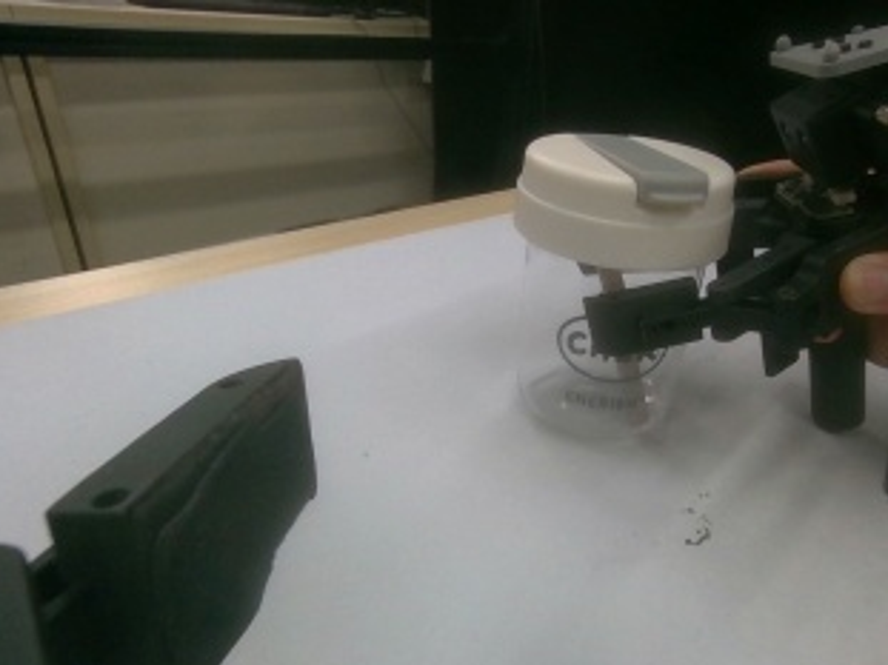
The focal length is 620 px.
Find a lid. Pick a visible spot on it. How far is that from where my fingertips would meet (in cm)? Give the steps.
Where the fingertips would meet: pixel (589, 384), depth: about 11.4 cm
Lid: pixel (623, 198), depth: about 20.2 cm
Ahead = object depth - fingertip depth = 20.2 - 11.4 = 8.8 cm
Right of the fingertips: about 1.9 cm
Down from the fingertips: about -5.5 cm
Straight-line distance = sqrt(ahead^2 + right^2 + down^2) = sqrt(8.8^2 + 1.9^2 + (-5.5)^2) = 10.5 cm
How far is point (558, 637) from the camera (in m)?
0.184
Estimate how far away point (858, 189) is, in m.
0.220
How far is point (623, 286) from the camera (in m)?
0.220
